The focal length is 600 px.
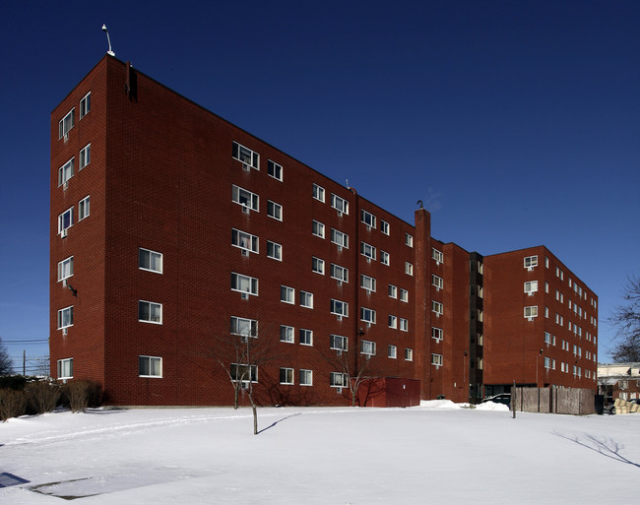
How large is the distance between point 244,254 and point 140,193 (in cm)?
883

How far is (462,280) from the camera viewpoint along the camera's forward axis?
71688 mm

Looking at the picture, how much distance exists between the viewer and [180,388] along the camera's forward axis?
106 feet

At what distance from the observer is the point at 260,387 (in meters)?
37.9

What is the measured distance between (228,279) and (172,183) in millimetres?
6849

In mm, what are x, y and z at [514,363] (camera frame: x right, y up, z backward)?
(24246, -13872, -75000)

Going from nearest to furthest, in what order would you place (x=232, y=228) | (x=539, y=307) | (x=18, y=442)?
(x=18, y=442) < (x=232, y=228) < (x=539, y=307)

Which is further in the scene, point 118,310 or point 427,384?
point 427,384

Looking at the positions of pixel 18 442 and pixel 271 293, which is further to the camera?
pixel 271 293

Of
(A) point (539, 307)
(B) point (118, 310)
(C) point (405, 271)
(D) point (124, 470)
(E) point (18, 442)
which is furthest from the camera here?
(A) point (539, 307)

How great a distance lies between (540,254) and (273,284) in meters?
46.9

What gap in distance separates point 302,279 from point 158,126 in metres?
15.8

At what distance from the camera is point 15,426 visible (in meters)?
21.1

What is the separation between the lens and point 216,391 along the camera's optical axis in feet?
113

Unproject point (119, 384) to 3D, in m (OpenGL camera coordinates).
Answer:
(-9.63, -6.34, -28.92)

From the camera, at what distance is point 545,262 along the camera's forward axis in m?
76.5

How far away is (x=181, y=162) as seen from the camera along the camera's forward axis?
34625 mm

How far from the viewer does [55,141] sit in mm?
35969

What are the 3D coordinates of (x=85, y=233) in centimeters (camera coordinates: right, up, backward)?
(-1219, 97, -3123)

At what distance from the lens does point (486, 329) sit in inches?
3044

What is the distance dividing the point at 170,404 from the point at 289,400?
36.4ft

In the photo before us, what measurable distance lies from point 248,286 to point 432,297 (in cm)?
2942

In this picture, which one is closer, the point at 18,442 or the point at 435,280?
the point at 18,442
